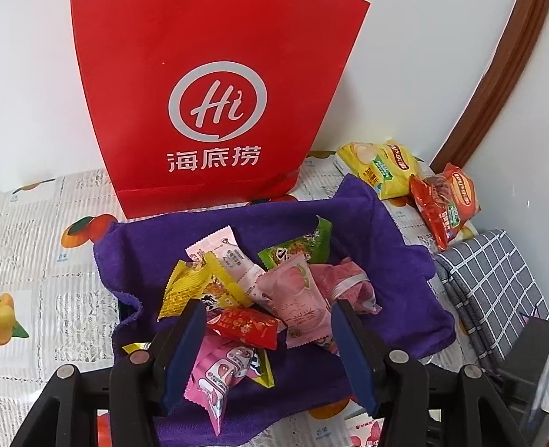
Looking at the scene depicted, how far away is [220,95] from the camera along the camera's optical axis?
0.655ft

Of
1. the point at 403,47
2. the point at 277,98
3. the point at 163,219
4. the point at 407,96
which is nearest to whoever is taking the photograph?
the point at 277,98

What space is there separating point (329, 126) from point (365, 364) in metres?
0.420

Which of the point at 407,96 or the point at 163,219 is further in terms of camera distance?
the point at 407,96

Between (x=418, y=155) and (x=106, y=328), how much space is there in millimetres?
694

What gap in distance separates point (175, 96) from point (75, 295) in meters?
0.227

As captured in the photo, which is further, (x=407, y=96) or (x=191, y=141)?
(x=407, y=96)

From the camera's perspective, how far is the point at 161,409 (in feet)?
0.189

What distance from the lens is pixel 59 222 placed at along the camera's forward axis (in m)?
0.268

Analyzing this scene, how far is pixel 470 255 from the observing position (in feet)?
1.124

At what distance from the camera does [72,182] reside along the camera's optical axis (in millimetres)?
310

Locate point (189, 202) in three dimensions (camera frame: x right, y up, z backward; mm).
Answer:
(-103, 25, -310)

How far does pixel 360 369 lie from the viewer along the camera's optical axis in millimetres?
75

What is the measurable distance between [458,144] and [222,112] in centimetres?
60.2

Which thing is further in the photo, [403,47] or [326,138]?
[326,138]

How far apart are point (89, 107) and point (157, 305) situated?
19.3 cm

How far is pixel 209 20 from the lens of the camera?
0.461ft

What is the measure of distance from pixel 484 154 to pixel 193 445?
30.10 inches

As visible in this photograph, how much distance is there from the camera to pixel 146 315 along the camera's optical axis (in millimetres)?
222

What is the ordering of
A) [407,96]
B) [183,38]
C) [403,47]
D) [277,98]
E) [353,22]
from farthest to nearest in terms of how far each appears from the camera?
1. [407,96]
2. [403,47]
3. [277,98]
4. [353,22]
5. [183,38]

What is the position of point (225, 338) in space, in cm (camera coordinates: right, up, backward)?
(-3.7, -8.6, -18.5)

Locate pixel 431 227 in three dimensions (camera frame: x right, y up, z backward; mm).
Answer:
(252, -3, -374)

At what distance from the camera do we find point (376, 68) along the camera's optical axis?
13.93 inches
